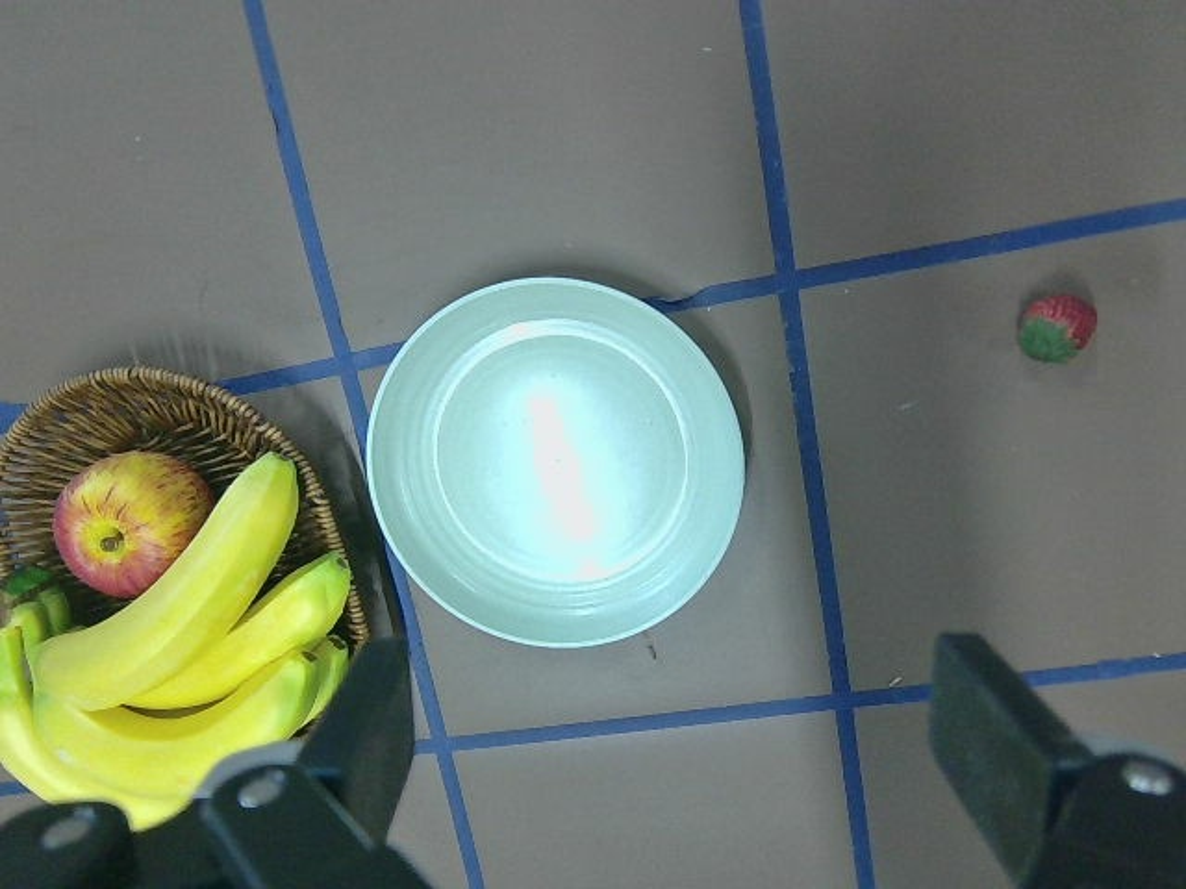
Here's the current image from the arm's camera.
Scanned at equal distance, which of the strawberry at pixel 1057,332 or the pale mint plate at pixel 558,463 would fill more pixels of a time-of-flight sensor's image?
the pale mint plate
If you pull the strawberry at pixel 1057,332 toward the centre of the photo, on which side of it are you, right or left?
left
